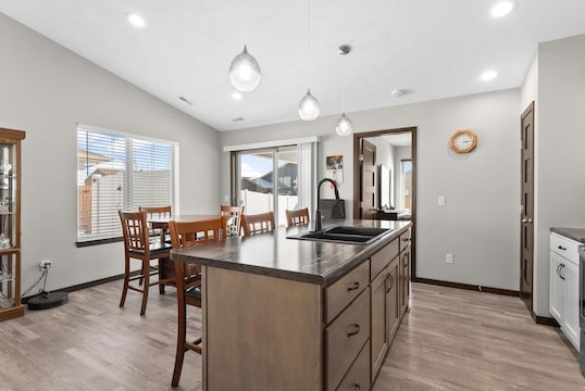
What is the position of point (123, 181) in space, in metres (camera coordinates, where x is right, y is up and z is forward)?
(-2.49, 0.20, 4.42)

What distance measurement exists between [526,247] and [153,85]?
5.14 meters

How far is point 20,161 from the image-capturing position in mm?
3032

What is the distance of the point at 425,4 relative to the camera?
2.33m

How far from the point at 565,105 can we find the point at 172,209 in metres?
5.16

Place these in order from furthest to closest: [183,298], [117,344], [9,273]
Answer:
1. [9,273]
2. [117,344]
3. [183,298]

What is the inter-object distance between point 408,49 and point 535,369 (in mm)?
2839

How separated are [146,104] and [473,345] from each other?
503cm

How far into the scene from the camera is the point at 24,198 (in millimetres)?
3372

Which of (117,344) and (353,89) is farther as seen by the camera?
(353,89)

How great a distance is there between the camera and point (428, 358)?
2171 millimetres

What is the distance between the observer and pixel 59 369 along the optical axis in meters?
2.08

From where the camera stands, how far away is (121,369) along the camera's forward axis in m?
2.08

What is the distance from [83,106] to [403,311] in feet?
14.7

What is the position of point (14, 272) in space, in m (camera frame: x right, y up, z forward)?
(-2.80, -0.77, 3.04)

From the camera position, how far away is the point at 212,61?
3.51 meters

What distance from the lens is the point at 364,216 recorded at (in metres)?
4.69

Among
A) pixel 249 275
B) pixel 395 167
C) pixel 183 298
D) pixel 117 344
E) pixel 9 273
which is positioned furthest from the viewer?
pixel 395 167

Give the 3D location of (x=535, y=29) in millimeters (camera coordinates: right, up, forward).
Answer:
(2064, 1407, 2498)

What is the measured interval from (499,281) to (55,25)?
5851 millimetres

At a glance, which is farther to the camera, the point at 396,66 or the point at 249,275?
the point at 396,66

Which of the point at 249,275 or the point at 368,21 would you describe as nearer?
the point at 249,275

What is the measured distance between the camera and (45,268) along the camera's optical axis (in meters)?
3.50
